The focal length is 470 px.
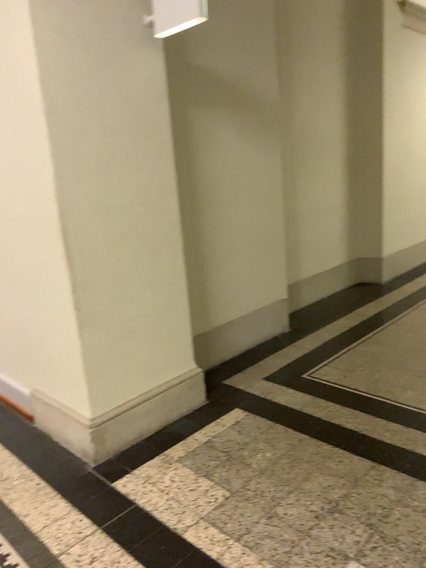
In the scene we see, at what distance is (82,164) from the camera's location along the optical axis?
2312mm

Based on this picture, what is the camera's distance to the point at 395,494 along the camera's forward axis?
2.11m

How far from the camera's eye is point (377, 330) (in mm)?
4109

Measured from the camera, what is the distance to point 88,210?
2.37 metres

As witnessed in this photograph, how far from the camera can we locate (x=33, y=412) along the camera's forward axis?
3.03 meters

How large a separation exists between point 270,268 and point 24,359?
2.06 metres

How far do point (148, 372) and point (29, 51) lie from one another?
175cm

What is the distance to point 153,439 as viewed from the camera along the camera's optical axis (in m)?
2.69

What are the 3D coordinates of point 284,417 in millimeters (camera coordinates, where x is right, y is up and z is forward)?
(417, -802, 2811)

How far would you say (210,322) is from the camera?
3574 millimetres

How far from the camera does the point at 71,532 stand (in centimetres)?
204

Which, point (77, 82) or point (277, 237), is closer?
point (77, 82)

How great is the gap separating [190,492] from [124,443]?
582 millimetres

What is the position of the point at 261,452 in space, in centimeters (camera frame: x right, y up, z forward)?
(25, -90, 250)

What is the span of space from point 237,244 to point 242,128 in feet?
2.87

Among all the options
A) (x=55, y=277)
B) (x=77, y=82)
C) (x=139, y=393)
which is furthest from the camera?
(x=139, y=393)

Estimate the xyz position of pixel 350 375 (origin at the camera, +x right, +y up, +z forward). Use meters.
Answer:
(0.95, -0.64, 3.28)

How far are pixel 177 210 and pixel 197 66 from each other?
1056 mm

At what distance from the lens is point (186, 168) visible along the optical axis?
325 cm

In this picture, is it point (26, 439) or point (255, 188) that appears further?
point (255, 188)

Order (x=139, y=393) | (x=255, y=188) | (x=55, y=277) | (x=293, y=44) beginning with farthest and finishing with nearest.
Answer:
(x=293, y=44) → (x=255, y=188) → (x=139, y=393) → (x=55, y=277)

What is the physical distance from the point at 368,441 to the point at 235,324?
1521 millimetres
